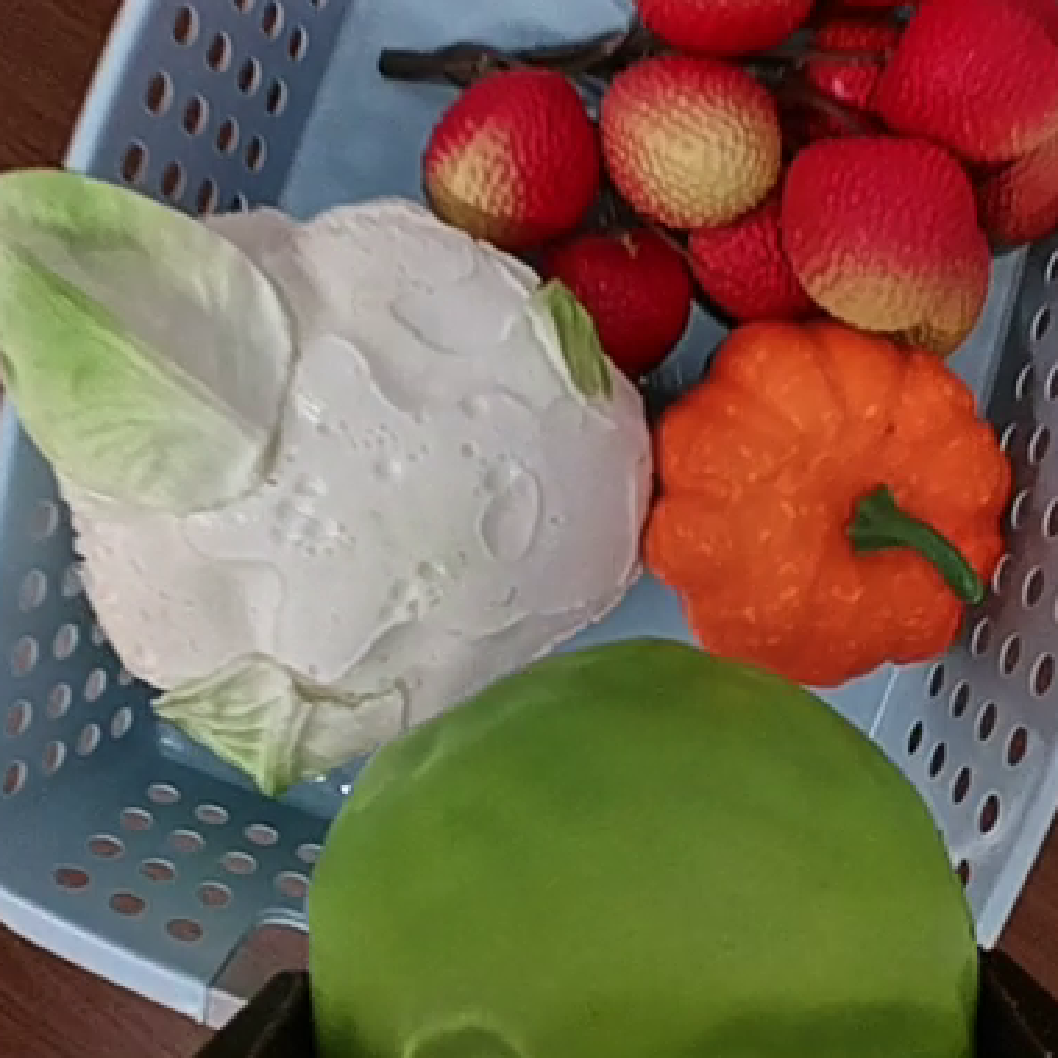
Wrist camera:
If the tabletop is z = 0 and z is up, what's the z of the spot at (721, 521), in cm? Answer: ~5.5cm.
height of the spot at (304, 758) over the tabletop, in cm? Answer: ~6.5cm.
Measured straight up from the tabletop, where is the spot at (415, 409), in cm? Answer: ~7.5cm.
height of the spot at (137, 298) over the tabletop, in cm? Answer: ~9.3cm.
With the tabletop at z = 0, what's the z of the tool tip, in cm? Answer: ~14.9cm.
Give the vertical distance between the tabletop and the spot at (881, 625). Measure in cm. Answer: ~5.8cm.
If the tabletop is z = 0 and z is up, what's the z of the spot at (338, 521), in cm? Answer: ~7.9cm.
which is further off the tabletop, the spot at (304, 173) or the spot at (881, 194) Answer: The spot at (881, 194).
